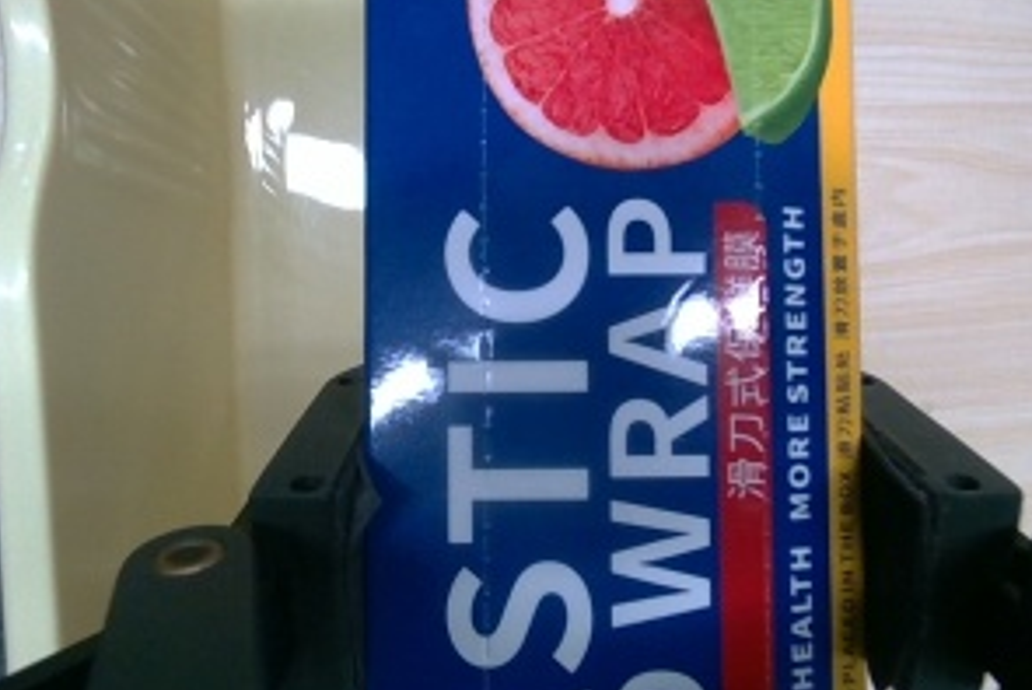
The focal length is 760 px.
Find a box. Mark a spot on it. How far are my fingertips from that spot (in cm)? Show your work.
Where the fingertips would meet: pixel (586, 418), depth: about 11.4 cm
Box: pixel (617, 362), depth: about 8.2 cm
Forward = object depth - fingertip depth = 8.2 - 11.4 = -3.2 cm
Right of the fingertips: about 0.1 cm
Down from the fingertips: about -0.8 cm
Distance = sqrt(forward^2 + right^2 + down^2) = sqrt((-3.2)^2 + 0.1^2 + (-0.8)^2) = 3.3 cm
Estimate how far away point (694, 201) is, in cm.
8.3
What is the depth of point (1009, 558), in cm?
7.3
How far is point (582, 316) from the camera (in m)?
0.082
